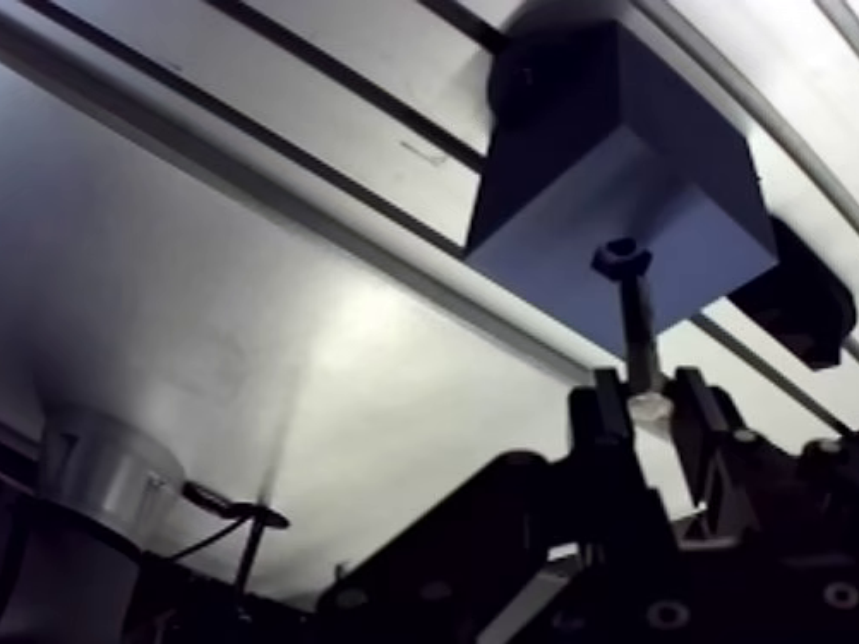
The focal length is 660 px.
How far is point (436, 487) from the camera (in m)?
0.500
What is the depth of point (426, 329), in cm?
34.5
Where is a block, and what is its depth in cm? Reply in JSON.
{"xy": [621, 178], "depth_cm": 18.5}
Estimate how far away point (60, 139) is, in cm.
25.0
